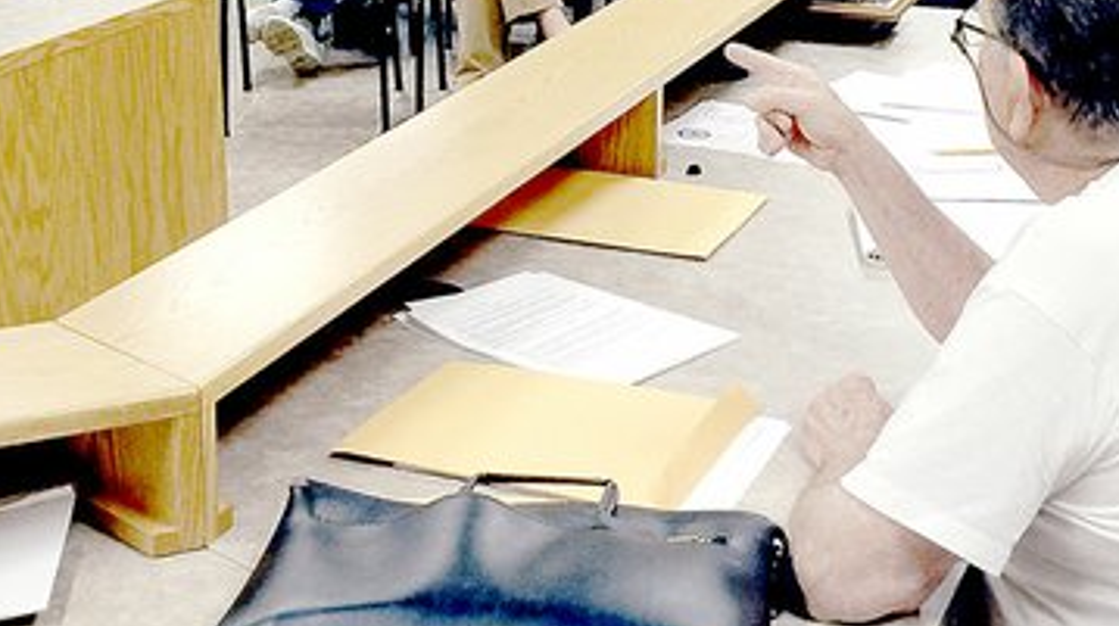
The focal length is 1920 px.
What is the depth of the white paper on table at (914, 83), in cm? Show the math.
Opposite edges: (833, 86), (975, 86)
Actual size ≈ 22.6 cm
Size in the image = 975 − 833 = 142 px
Distance from the camera = focal length × actual size / size in the image = 1920 × 22.6 / 142 = 305.6 cm
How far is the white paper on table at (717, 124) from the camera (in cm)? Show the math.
Opposite edges: (664, 134), (785, 150)
Actual size ≈ 18.3 cm
Size in the image = √((785 − 664)² + (150 − 134)²) = 122 px
Distance from the camera = focal length × actual size / size in the image = 1920 × 18.3 / 122 = 288.0 cm
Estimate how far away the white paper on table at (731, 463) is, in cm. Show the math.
Opposite edges: (782, 419), (705, 510)
Actual size ≈ 10.8 cm
Size in the image = √((782 − 705)² + (510 − 419)²) = 119 px
Distance from the camera = focal length × actual size / size in the image = 1920 × 10.8 / 119 = 174.3 cm
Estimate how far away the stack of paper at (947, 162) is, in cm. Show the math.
Opposite edges: (850, 219), (1030, 218)
Actual size ≈ 25.8 cm
Size in the image = √((1030 − 850)² + (219 − 218)²) = 180 px
Distance from the camera = focal length × actual size / size in the image = 1920 × 25.8 / 180 = 275.2 cm
